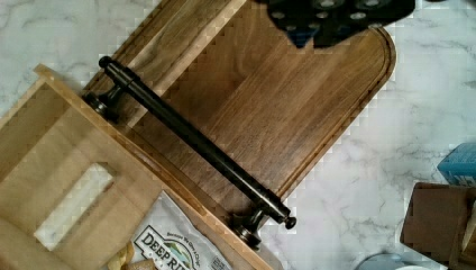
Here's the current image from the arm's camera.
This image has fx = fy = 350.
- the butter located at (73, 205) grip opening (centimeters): 2.9
